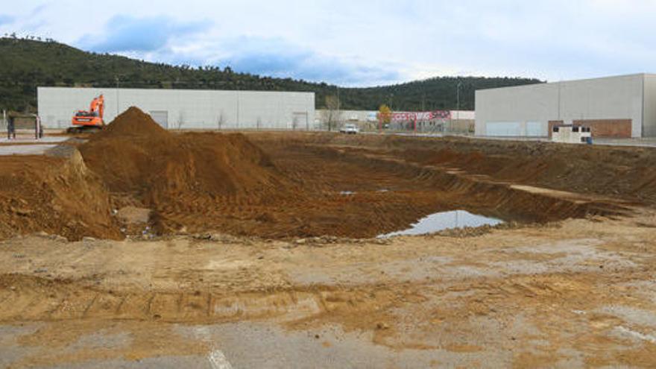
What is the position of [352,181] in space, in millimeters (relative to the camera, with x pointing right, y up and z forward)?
(1329, 164, 32781)

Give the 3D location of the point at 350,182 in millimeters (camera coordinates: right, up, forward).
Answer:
(1234, 121, 32438)

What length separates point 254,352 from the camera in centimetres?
586

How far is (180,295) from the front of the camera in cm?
770

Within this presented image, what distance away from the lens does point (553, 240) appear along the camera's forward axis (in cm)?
1257

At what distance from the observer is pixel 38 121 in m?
38.1

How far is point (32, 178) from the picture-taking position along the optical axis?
14391 millimetres

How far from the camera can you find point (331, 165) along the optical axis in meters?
43.8

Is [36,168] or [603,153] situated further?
[603,153]

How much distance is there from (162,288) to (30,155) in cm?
1562

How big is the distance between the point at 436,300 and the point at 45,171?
12.3 m

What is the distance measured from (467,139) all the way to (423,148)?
365cm

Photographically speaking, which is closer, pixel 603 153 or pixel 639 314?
pixel 639 314

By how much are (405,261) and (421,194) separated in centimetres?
1740

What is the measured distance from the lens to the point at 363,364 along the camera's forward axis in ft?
18.4

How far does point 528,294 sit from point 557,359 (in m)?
2.41

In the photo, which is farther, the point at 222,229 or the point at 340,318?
the point at 222,229

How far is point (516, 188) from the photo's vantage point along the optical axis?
25625mm

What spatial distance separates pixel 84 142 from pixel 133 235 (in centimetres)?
1505

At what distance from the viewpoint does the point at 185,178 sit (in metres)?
24.7

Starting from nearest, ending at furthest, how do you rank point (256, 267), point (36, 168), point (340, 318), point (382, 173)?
point (340, 318)
point (256, 267)
point (36, 168)
point (382, 173)

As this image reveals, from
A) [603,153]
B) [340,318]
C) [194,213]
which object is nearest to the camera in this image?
[340,318]

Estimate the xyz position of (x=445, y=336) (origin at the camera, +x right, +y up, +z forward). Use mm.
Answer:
(1260, -1633, 6414)
